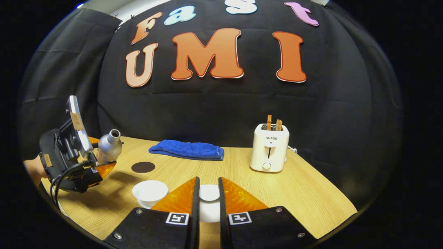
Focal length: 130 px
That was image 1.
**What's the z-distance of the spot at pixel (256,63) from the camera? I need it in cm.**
51.2 cm

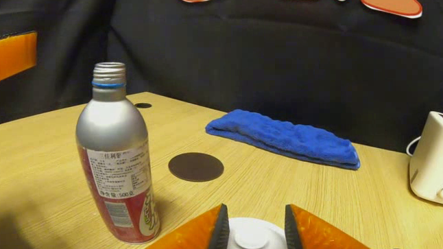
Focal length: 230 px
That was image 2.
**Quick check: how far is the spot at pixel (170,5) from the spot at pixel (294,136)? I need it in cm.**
67.1 cm

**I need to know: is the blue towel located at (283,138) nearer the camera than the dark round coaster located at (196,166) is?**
no

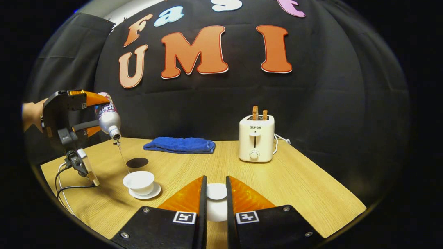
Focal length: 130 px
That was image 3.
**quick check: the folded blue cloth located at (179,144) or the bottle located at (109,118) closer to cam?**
the bottle

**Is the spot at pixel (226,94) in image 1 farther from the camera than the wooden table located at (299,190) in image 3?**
yes

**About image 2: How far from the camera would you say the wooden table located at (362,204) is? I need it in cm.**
27.8 cm

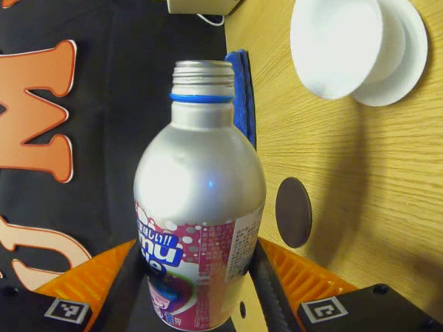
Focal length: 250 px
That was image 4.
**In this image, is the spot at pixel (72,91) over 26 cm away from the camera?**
yes

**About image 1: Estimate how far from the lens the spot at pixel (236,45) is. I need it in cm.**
50.5 cm

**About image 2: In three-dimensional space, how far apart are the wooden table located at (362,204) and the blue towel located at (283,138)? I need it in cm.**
24.1 cm

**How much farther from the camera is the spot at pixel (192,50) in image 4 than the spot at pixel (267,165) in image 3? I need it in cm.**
11.0 cm

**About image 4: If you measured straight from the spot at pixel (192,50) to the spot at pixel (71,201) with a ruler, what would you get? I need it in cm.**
48.3 cm

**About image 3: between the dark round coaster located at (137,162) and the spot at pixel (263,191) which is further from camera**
the dark round coaster located at (137,162)

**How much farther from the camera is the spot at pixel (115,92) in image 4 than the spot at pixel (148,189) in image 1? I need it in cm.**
23.7 cm

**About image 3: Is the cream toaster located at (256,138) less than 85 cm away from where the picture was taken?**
yes

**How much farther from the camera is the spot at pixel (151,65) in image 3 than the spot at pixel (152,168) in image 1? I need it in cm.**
21.8 cm

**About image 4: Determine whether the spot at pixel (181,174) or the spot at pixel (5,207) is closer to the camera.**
the spot at pixel (181,174)

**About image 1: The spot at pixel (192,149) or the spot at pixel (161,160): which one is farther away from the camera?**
the spot at pixel (192,149)

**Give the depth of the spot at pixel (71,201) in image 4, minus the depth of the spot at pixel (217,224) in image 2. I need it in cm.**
33.6 cm

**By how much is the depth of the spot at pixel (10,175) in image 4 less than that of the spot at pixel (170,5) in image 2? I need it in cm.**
27.6 cm

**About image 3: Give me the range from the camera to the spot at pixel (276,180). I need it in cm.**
31.2 cm

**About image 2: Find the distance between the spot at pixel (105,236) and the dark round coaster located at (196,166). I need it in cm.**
21.5 cm

